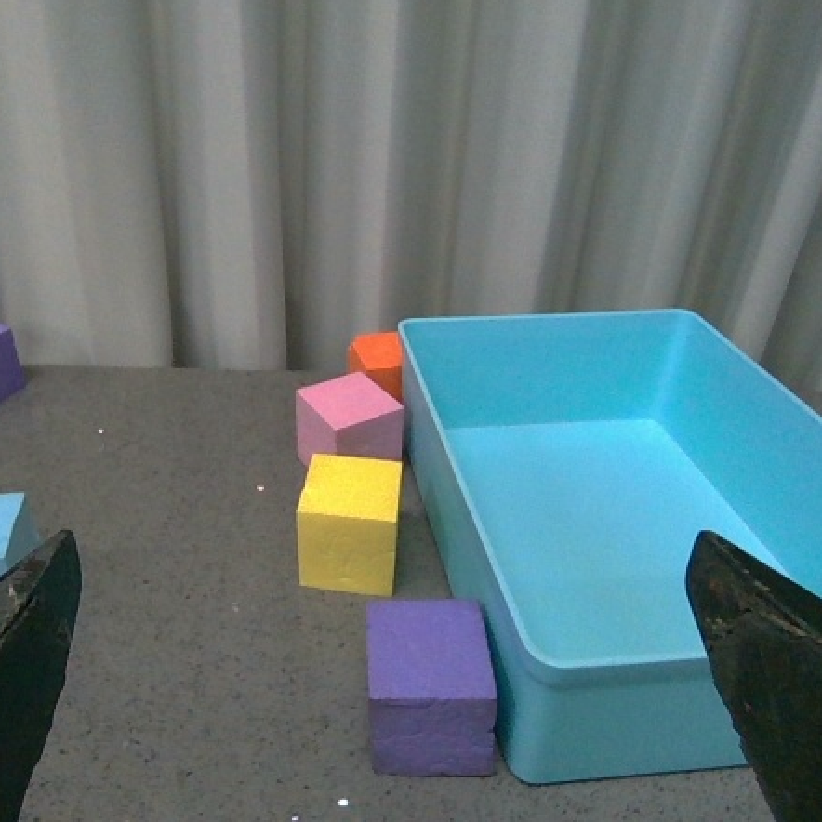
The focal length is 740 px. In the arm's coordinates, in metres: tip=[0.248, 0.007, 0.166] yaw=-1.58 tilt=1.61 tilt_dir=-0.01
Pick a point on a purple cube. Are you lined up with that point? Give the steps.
Purple cube: at (432, 690)
Where the gripper would land if lowered straight down: below the picture
Error right in the picture ≈ 0.043 m
Error up in the picture ≈ 0.151 m
Picture right, in the arm's axes = (cos(yaw), sin(yaw)) = (cos(-1.58), sin(-1.58)) = (-0.009, -1.000)
Picture up, in the arm's axes = (-sin(yaw), cos(yaw)) = (1.000, -0.009)
Move = error right × picture right + error up × picture up = 0.043 × (-0.009, -1.000) + 0.151 × (1.000, -0.009) = (0.151, -0.044) m
New position = tip + move = (0.248, 0.007) + (0.151, -0.044) = (0.399, -0.037) m
Distance to move = √(0.151² + (-0.044)²) = 0.157 m
Lined up (within 0.02 m)? 0.157 ≥ 0.02, so no
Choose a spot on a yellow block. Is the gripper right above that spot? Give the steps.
Yellow block: at (350, 491)
Where the gripper would land if lowered straight down: below the picture
Error right in the picture ≈ 0.012 m
Error up in the picture ≈ 0.289 m
Picture right, in the arm's axes = (cos(yaw), sin(yaw)) = (cos(-1.58), sin(-1.58)) = (-0.009, -1.000)
Picture up, in the arm's axes = (-sin(yaw), cos(yaw)) = (1.000, -0.009)
Move = error right × picture right + error up × picture up = 0.012 × (-0.009, -1.000) + 0.289 × (1.000, -0.009) = (0.289, -0.015) m
New position = tip + move = (0.248, 0.007) + (0.289, -0.015) = (0.537, -0.008) m
Distance to move = √(0.289² + (-0.015)²) = 0.289 m
Lined up (within 0.02 m)? 0.289 ≥ 0.02, so no
